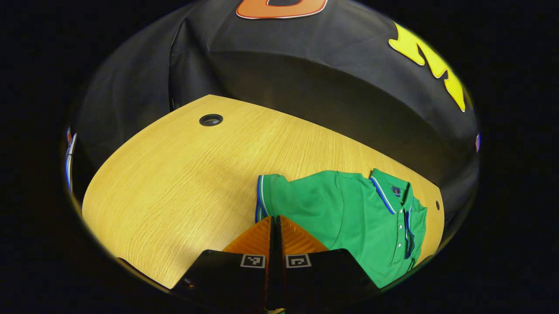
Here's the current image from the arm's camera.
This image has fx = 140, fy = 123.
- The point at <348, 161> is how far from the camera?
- 25.6 cm or so.
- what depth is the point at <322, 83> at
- 25.1 cm from the camera.
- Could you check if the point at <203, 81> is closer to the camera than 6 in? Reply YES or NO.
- NO.
